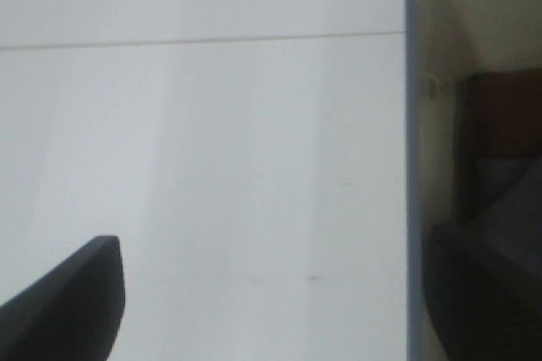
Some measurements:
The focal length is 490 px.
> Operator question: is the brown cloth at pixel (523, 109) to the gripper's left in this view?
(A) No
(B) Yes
A
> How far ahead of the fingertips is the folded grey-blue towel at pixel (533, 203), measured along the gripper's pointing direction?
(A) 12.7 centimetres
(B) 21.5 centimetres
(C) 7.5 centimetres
B
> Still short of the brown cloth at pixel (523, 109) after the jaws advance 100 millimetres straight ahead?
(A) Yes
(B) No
A
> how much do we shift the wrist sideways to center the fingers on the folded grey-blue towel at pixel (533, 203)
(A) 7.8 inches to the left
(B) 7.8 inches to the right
B
